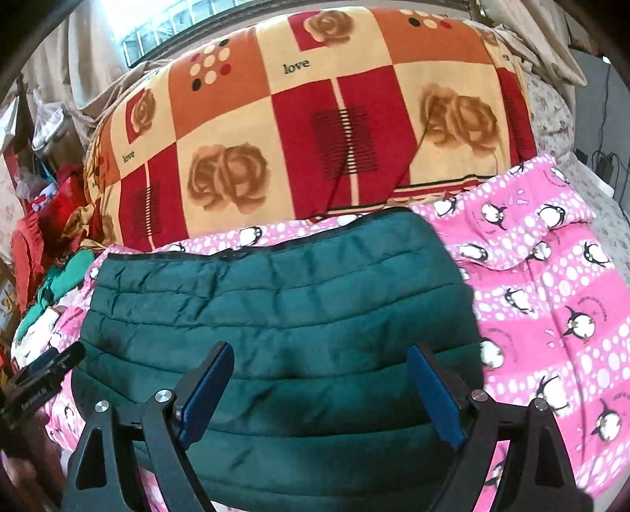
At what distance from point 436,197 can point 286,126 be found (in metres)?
0.319

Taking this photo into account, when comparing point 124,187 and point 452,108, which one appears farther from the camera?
point 124,187

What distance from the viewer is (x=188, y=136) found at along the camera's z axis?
435mm

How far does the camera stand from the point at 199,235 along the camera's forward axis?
494mm

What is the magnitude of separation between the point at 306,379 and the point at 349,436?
0.163ft

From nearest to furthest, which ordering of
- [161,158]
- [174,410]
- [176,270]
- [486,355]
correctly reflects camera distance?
1. [174,410]
2. [486,355]
3. [176,270]
4. [161,158]

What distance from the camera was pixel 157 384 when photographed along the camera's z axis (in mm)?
157

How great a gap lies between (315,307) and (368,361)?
6.1cm

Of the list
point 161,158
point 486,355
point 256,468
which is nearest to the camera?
point 256,468

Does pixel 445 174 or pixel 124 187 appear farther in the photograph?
pixel 124 187

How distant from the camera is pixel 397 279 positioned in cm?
18.3

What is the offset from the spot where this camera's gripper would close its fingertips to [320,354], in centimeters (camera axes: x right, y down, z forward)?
(0.1, 1.7, 3.9)

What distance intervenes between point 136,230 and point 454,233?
750 millimetres

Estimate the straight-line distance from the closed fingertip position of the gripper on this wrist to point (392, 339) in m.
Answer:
0.060

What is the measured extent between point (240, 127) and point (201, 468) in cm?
54.1

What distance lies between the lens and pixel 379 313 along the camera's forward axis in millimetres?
174

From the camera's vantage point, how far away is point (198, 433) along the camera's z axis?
67 mm

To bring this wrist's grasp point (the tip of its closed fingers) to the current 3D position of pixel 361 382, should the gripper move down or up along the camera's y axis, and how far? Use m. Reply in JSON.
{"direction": "down", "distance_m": 0.030}

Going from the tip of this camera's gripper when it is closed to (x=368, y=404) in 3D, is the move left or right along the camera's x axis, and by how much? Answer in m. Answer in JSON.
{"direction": "right", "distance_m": 0.031}

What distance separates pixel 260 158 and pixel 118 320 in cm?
38.2

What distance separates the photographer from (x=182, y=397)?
0.227ft

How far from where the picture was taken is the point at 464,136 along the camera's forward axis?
362 mm

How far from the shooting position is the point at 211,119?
16.17 inches

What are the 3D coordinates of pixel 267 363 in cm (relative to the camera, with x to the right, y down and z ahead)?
(-3.6, 6.1, 16.5)

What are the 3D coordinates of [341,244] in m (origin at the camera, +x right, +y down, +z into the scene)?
(0.023, -0.032, 0.226)

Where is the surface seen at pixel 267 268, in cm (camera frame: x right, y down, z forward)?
(-4.8, -1.0, 23.1)

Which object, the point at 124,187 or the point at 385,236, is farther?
the point at 124,187
